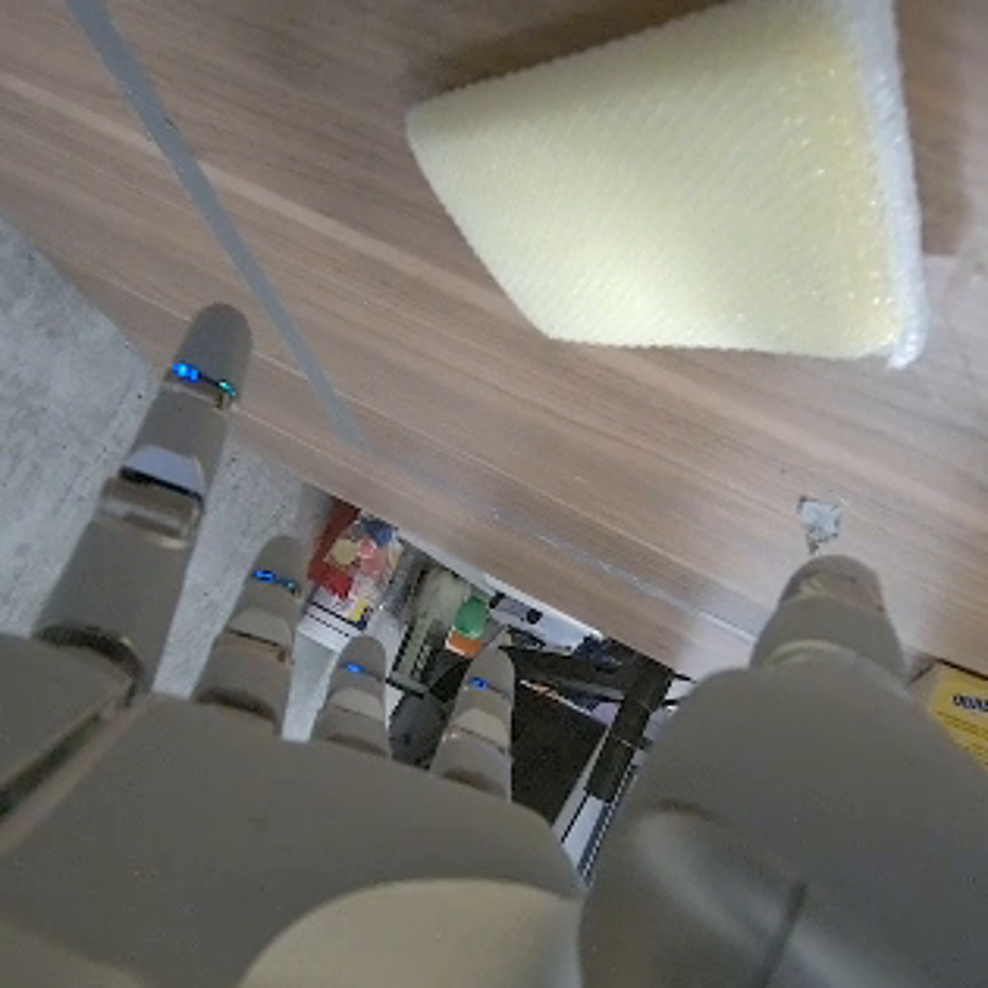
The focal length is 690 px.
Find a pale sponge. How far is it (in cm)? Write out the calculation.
Location: (669, 174)
Edges: (431, 183), (914, 183)
Apparent size = 914 - 431 = 483 px
Physical size ≈ 10.2 cm
Distance = focal length · physical size / apparent size = 690 · 10.2 / 483 = 14.6 cm
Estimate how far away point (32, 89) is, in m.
0.269
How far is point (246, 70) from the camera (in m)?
0.197
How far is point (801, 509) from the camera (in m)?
0.265
